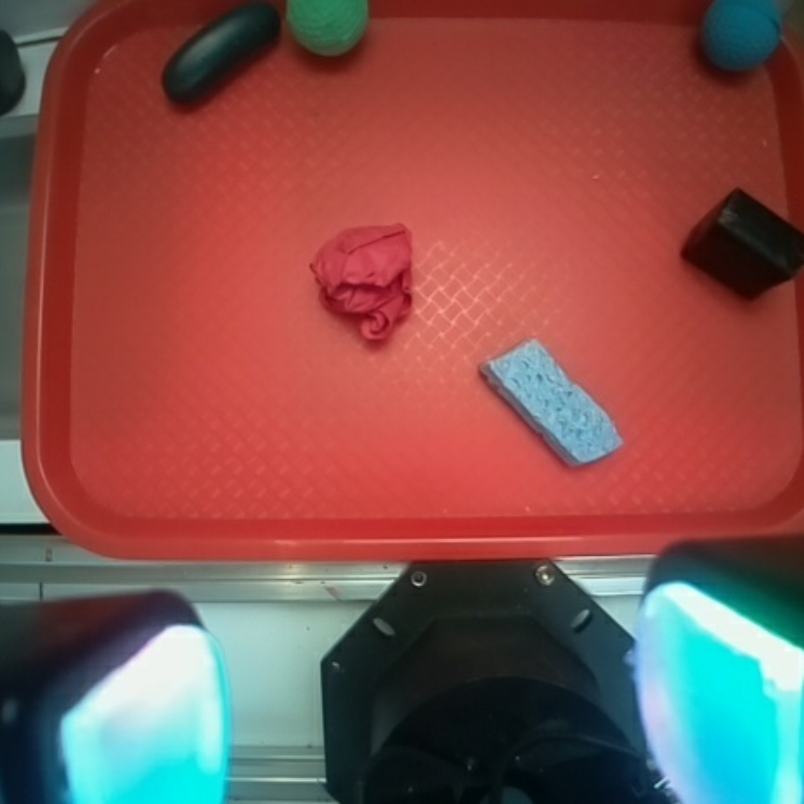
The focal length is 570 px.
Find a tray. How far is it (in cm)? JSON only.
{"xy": [257, 434], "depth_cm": 28.3}
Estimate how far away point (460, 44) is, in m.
0.296
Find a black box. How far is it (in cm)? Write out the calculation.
Location: (749, 241)
Edge pixels: (704, 217), (791, 279)
Size in pixels = sqrt((791 - 704)**2 + (279 - 217)**2) = 107 px
Physical size ~ 4.9 cm
Distance from the camera = focal length * physical size / size in pixels = 570 * 4.9 / 107 = 26.1 cm
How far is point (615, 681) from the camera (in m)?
0.273
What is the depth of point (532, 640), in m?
0.241
